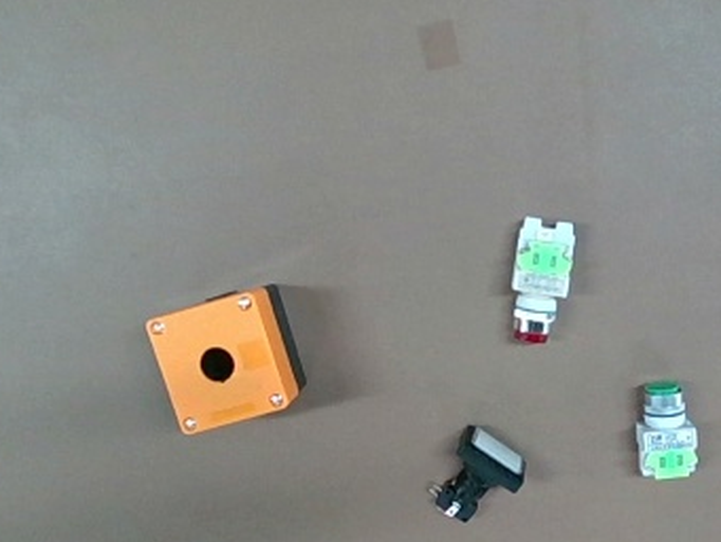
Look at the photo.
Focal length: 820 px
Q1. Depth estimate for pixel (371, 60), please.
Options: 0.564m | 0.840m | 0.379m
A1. 0.564m

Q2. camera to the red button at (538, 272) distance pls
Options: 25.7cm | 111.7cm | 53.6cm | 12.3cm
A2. 53.6cm

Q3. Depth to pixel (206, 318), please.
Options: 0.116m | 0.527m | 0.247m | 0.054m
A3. 0.527m

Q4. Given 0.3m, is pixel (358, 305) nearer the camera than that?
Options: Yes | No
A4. No

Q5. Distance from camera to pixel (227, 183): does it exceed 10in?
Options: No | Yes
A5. Yes

